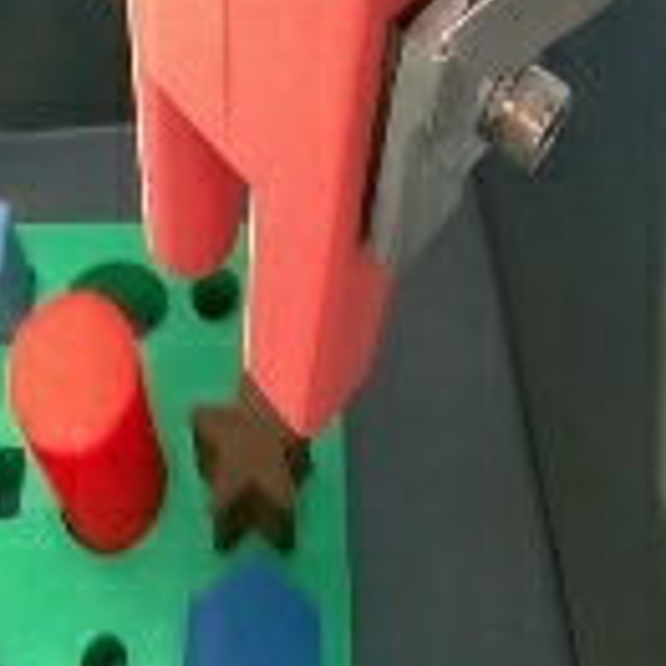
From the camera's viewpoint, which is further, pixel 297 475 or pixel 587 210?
pixel 587 210

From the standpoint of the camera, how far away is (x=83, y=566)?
36.3 cm

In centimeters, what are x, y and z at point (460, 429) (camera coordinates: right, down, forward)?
(6.8, 3.9, 45.8)

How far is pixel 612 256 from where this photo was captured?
43.9cm

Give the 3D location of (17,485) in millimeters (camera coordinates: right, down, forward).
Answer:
(-167, 61, 410)

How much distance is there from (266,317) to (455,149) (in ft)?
0.20

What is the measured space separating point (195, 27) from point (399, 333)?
348mm

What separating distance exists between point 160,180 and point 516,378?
1.084ft

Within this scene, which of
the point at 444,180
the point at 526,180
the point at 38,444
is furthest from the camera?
the point at 526,180

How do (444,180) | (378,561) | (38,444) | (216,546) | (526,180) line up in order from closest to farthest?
(444,180) → (38,444) → (216,546) → (378,561) → (526,180)

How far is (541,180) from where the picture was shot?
477 millimetres

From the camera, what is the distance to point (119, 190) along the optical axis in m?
0.49

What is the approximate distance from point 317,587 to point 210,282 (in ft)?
0.45

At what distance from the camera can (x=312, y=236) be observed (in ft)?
0.46

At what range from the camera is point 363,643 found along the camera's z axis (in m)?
0.41

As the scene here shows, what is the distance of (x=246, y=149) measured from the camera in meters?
0.14

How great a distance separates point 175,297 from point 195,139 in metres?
0.25

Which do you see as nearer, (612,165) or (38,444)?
(38,444)

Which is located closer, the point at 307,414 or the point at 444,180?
the point at 444,180

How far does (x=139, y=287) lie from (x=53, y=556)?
0.12 meters

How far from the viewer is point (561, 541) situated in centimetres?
43.0

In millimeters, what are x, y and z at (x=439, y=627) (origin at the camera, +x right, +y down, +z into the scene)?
(52, 110, 422)

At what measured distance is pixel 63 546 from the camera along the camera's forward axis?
1.199 feet
